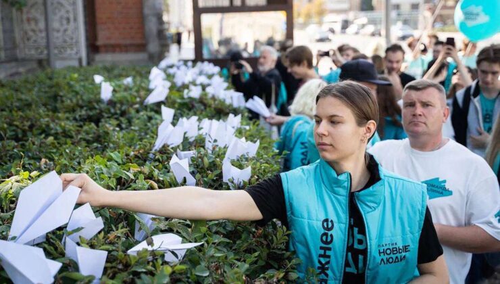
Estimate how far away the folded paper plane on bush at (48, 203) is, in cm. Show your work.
Endpoints: (54, 171), (23, 243)
Physical size: about 25.2 cm
Size in pixels = sqrt((54 - 23)^2 + (243 - 171)^2) = 78 px
Focal length: about 610 px
Depth = focal length * physical size / size in pixels = 610 * 25.2 / 78 = 197.1 cm
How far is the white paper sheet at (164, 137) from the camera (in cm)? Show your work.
Endpoints: (168, 121), (155, 151)
Physical size: about 19.2 cm
Size in pixels = sqrt((168 - 155)^2 + (151 - 121)^2) = 33 px
Depth = focal length * physical size / size in pixels = 610 * 19.2 / 33 = 354.9 cm
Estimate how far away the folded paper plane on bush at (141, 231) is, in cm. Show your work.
Endpoints: (141, 213), (141, 241)
Physical size: about 10.4 cm
Size in pixels = 241 - 213 = 28 px
Depth = focal length * physical size / size in pixels = 610 * 10.4 / 28 = 226.6 cm
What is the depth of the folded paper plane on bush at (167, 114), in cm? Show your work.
Endpoints: (161, 105), (170, 122)
Physical size: about 13.7 cm
Size in pixels = sqrt((170 - 161)^2 + (122 - 105)^2) = 19 px
Depth = focal length * physical size / size in pixels = 610 * 13.7 / 19 = 439.8 cm
